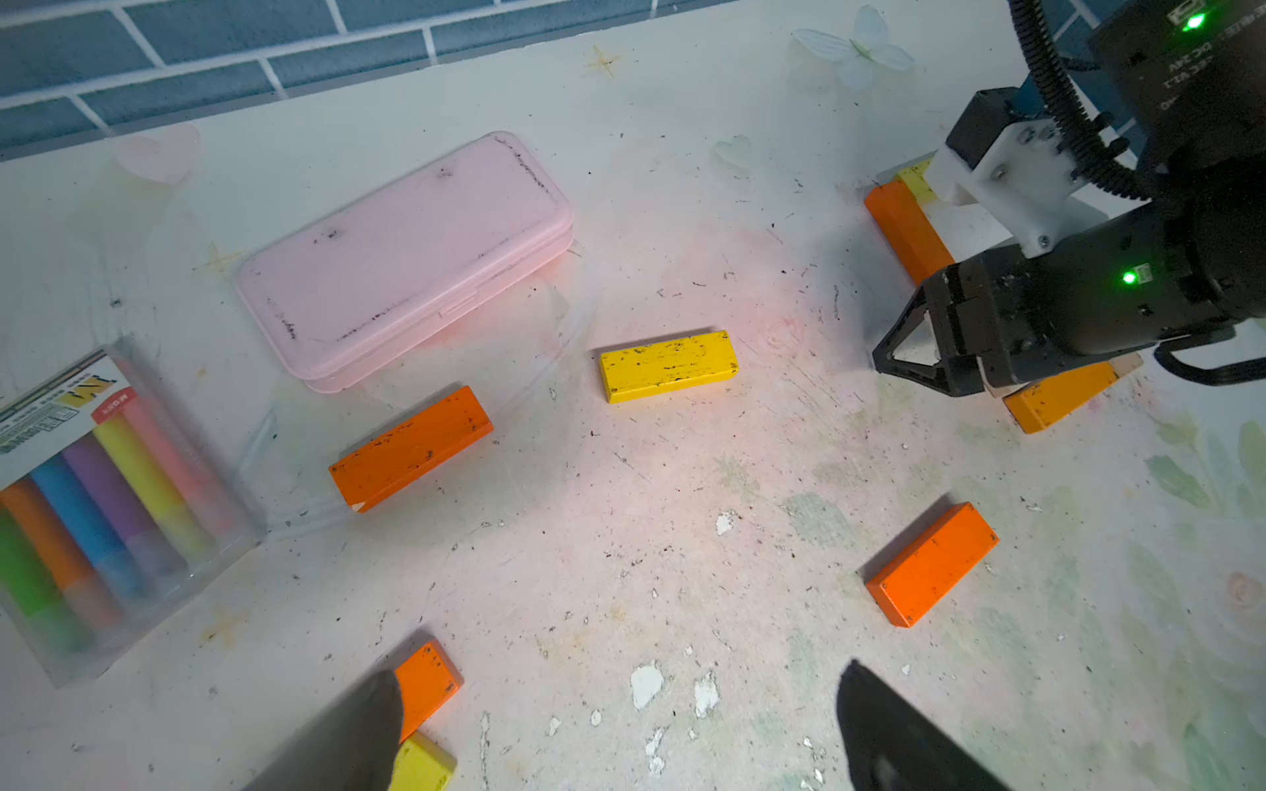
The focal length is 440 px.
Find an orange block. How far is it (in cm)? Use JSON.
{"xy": [925, 572], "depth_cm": 27.3}
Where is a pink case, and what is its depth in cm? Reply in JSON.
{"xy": [358, 287], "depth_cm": 26.4}
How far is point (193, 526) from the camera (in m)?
0.24
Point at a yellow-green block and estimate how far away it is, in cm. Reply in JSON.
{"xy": [679, 364], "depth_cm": 29.2}
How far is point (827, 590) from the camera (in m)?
0.28
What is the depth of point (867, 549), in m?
0.29
